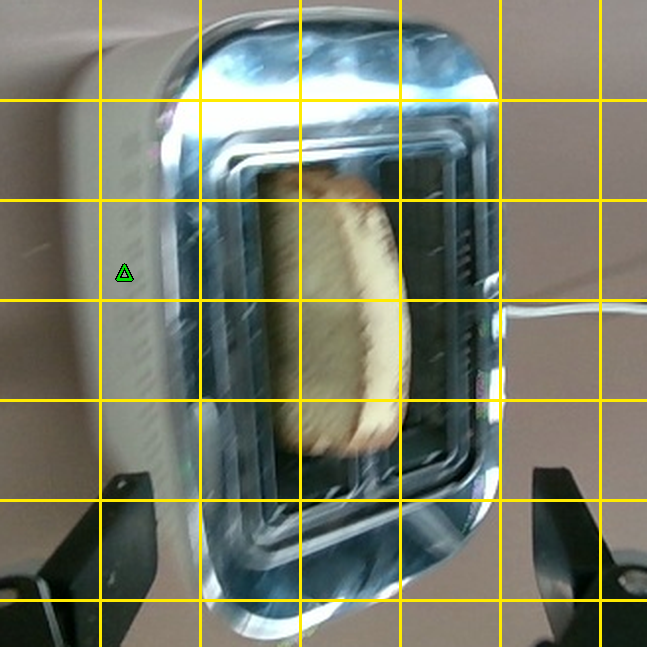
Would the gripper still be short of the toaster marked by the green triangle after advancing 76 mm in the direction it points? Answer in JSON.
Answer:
{"value": true}
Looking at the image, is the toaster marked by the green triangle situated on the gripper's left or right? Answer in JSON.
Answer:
{"value": "left"}
